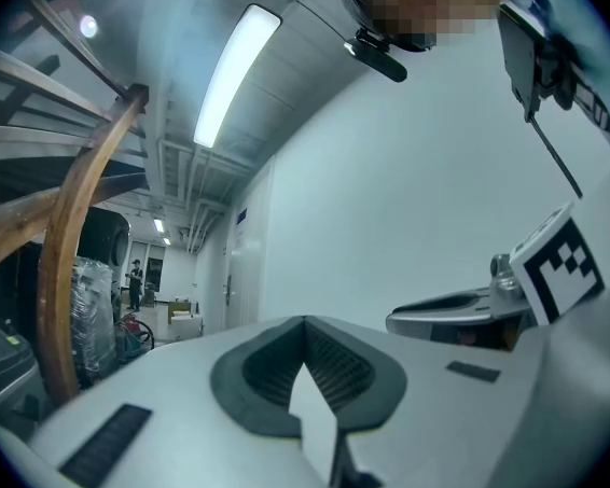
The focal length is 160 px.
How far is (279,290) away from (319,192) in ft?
1.745

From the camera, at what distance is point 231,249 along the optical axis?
5.606 feet

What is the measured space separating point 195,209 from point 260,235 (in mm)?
1838

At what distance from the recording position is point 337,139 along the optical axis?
0.670 m

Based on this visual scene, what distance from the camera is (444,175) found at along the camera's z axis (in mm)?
335

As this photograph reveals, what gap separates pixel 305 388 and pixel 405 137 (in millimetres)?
990

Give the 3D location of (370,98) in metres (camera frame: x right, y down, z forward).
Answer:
(0.292, -0.640, 0.543)

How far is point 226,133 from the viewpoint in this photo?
4.268 feet

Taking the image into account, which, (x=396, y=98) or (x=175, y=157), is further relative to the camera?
(x=175, y=157)

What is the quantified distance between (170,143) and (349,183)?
5.588ft

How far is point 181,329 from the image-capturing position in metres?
2.614

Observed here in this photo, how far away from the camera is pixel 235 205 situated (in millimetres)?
1892

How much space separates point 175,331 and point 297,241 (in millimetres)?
3555

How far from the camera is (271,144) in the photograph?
1.331 metres

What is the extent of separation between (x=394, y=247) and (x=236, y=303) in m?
1.369

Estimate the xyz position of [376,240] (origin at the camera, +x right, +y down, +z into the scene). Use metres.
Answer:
(0.219, -0.009, 0.475)

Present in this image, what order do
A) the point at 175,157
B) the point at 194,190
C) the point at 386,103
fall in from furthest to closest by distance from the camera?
1. the point at 194,190
2. the point at 175,157
3. the point at 386,103

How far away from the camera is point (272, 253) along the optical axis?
37.65 inches

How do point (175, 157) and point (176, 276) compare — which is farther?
point (176, 276)

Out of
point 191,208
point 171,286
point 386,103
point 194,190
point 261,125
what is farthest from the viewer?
point 171,286

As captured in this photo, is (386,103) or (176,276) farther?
(176,276)

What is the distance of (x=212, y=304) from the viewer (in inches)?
88.32

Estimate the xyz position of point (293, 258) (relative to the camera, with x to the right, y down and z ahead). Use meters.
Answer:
(-0.054, 0.068, 0.783)
